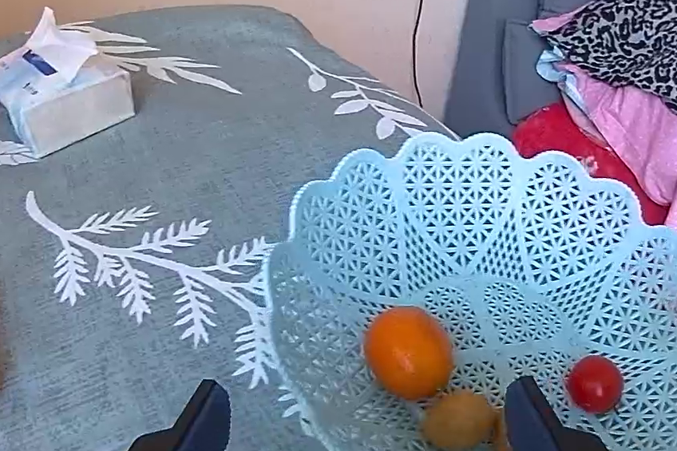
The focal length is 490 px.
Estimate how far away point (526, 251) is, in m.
0.270
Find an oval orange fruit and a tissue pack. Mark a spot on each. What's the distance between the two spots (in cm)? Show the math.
Oval orange fruit: at (405, 342), depth ≈ 19.5 cm
Tissue pack: at (59, 92), depth ≈ 28.3 cm
Gap across the image ≈ 27.5 cm
Depth gap = 28.3 − 19.5 = 8.8 cm
Straight-line distance = √(gap across the image² + depth gap²) = √(27.5² + 8.8²) = 28.9 cm
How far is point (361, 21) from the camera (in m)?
1.290
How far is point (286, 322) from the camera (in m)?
0.178
